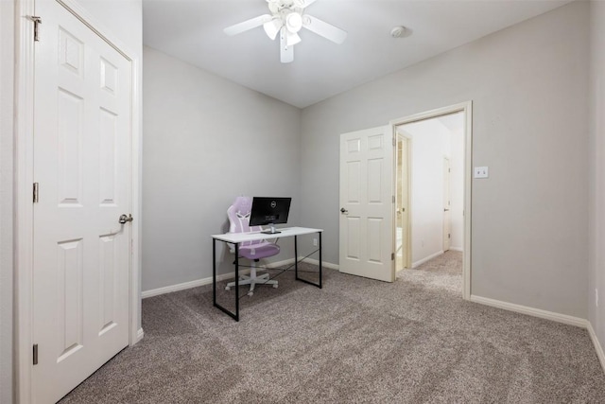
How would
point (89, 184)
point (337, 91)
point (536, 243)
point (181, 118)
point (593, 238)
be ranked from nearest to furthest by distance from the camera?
point (89, 184)
point (593, 238)
point (536, 243)
point (181, 118)
point (337, 91)

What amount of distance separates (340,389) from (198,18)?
3.16 meters

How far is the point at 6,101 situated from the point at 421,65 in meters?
3.61

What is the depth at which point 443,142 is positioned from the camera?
5426 mm

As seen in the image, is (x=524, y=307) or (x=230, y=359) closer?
(x=230, y=359)

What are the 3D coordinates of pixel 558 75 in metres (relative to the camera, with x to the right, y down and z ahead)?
(2.28, -1.13, 2.24)

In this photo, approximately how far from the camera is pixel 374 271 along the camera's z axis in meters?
3.51

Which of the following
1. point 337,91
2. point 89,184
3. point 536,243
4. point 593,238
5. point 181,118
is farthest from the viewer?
point 337,91

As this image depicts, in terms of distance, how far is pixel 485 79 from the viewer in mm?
2627

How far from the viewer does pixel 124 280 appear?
1.78m

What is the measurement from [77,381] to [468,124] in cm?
383

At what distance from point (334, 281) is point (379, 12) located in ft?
9.94

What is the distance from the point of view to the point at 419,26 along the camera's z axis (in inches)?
97.7

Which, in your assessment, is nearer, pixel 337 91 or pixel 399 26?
pixel 399 26

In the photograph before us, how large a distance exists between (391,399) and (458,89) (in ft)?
9.89

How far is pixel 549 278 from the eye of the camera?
2.28m

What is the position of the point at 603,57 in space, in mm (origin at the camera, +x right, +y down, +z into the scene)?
(2030, -975, 1695)

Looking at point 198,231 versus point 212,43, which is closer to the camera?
point 212,43

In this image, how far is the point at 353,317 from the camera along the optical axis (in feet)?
7.68

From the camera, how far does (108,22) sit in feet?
5.43

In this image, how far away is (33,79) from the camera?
119cm

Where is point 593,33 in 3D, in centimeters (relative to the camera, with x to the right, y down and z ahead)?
(231, -134, 200)

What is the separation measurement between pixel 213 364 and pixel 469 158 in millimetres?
3030
